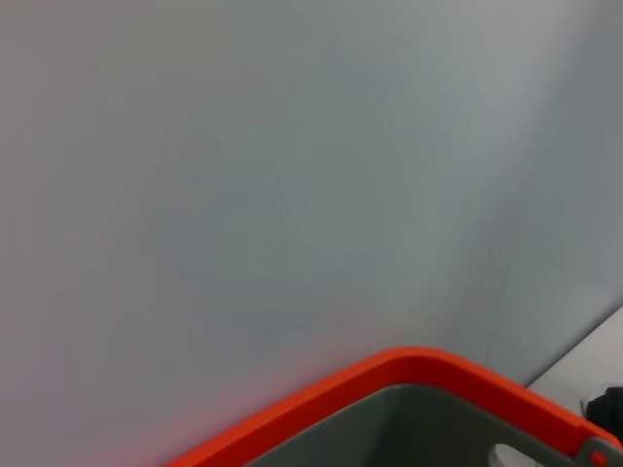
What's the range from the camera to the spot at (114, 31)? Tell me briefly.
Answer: Roughly 19.7 cm.
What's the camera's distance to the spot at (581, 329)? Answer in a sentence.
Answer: I'd say 68.3 cm.
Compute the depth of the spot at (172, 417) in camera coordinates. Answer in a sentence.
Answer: It's roughly 28.2 cm from the lens.
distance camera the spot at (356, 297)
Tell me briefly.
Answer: 35.0 cm or so.
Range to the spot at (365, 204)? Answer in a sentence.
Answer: That's 32.3 cm.
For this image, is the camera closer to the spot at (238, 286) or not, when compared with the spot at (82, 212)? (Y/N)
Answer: N.
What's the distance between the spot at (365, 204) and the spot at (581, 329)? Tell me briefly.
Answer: Straight line: 47.3 cm.
